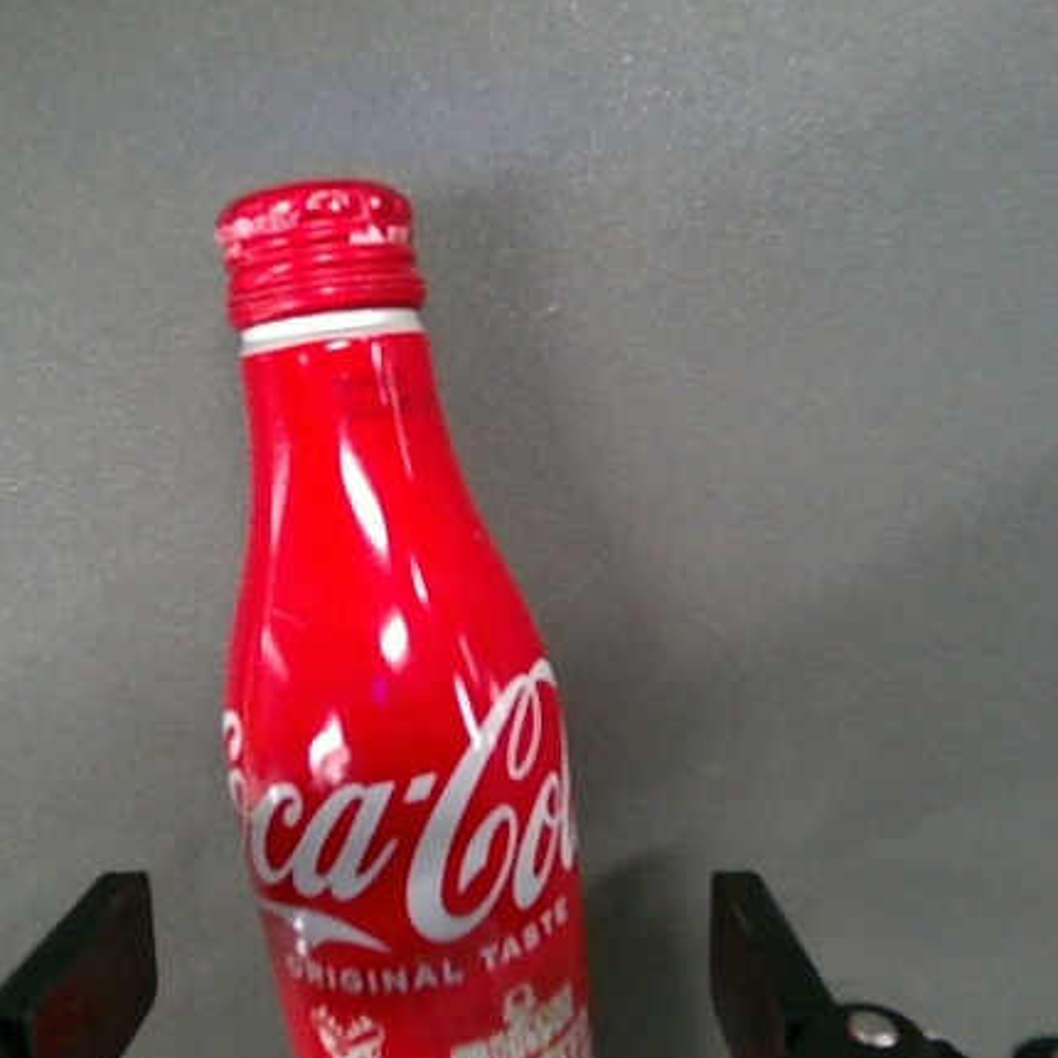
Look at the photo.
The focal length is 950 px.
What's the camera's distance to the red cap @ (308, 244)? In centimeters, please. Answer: The camera is 12.4 centimeters from the red cap @ (308, 244).
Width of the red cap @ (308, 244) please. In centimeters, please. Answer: It measures about 1.6 centimeters.
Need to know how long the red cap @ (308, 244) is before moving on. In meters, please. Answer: Estimated 0.026 meters.
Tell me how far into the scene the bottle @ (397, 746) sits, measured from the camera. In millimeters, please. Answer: 123 millimeters, roughly.
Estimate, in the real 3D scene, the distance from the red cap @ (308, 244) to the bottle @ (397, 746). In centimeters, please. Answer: Looks like 6.7 centimeters.
